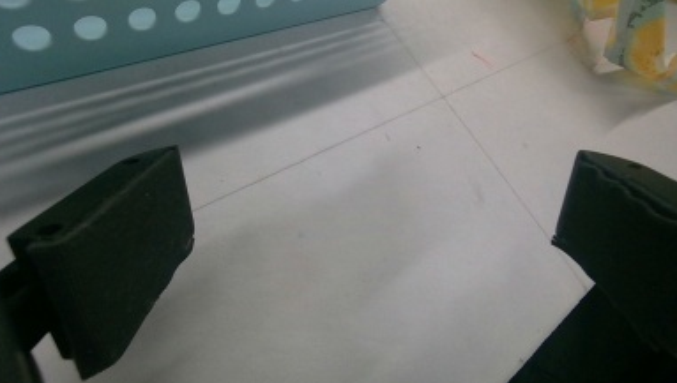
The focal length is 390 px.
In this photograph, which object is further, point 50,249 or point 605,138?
point 605,138

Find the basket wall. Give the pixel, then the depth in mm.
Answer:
(149, 30), 130 mm

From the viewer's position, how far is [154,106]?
0.459 ft

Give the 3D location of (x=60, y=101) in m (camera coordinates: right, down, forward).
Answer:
(-0.093, -0.030, 0.130)

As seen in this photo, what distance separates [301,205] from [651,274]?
10.3cm

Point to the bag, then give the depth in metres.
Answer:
(644, 39), 0.206 metres

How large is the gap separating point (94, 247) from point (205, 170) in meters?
0.077

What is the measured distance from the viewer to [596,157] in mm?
77

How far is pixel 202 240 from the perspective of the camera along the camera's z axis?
4.95 inches

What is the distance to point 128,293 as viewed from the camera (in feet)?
0.228

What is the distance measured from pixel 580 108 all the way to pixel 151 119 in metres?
0.221

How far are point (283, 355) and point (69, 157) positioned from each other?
93mm

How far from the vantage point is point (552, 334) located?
0.150 metres

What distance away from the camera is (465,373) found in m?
0.133

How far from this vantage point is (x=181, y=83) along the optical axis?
0.481 feet

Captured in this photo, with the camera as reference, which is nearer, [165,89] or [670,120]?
[165,89]

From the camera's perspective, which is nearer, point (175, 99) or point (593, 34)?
point (175, 99)

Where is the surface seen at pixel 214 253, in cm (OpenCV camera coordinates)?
(-4.0, 2.0, 12.5)

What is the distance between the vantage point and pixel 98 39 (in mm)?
123
